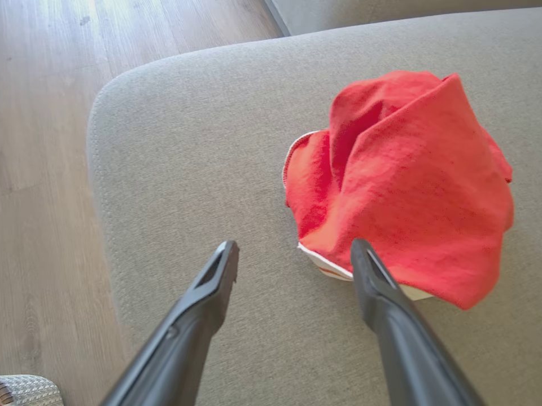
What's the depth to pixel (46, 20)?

83.3 cm

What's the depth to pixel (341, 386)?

20.4 cm

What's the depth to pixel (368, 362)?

20.9 cm

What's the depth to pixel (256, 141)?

28.6 cm

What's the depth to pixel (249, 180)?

27.1 cm

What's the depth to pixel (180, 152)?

27.9 cm

